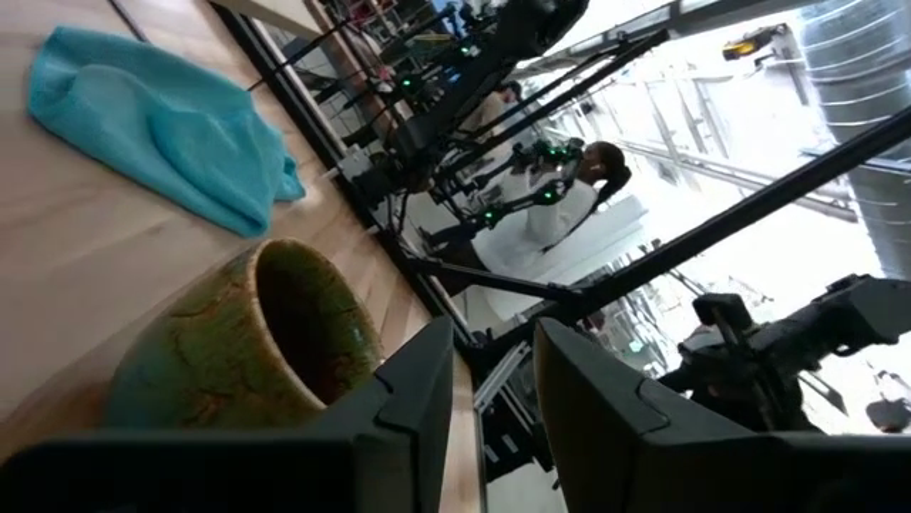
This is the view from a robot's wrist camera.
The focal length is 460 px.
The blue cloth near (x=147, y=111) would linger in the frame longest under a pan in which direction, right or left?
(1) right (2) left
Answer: 2
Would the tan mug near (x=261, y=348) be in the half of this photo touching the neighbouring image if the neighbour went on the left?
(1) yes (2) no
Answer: 1
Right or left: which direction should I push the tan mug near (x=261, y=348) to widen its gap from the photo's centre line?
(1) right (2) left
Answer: 2
